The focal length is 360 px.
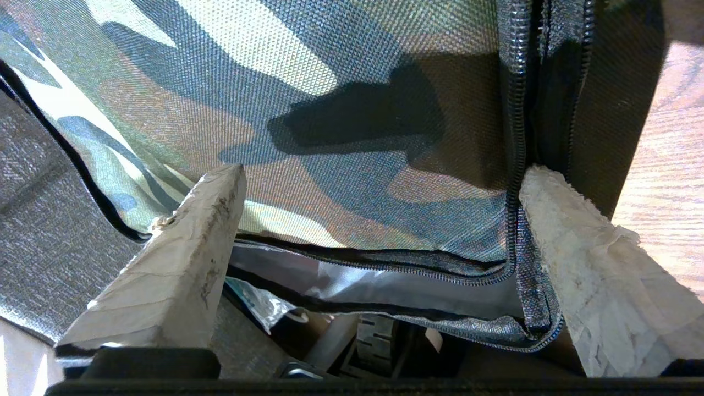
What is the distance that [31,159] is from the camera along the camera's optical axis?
1.597 feet

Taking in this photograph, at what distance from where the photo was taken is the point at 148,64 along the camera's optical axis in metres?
0.138

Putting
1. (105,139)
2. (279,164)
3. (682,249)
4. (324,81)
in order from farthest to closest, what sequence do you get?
(682,249)
(105,139)
(279,164)
(324,81)

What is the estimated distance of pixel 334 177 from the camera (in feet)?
0.466

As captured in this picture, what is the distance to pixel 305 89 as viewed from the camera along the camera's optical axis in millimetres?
118

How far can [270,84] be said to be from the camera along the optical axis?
122mm

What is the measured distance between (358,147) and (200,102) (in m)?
0.068

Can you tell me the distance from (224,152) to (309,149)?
0.047m

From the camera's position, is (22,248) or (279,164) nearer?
(279,164)

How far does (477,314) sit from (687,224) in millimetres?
234

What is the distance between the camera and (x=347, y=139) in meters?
0.126

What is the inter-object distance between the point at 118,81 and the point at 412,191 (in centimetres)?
13.6

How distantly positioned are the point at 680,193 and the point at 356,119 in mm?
284

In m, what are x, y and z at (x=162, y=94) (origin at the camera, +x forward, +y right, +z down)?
(0.147, -0.080, -0.044)

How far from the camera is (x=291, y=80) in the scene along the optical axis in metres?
0.118

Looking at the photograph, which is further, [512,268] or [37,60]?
[37,60]

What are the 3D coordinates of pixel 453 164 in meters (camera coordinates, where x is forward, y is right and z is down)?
(0.118, 0.033, -0.012)

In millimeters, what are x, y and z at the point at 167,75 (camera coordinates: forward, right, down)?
(138, -73, -49)

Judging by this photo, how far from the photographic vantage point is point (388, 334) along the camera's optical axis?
1.413ft

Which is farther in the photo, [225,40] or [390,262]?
[390,262]

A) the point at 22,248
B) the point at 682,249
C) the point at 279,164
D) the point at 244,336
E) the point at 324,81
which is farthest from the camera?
the point at 244,336

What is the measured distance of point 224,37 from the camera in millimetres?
117

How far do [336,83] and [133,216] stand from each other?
21.3 cm
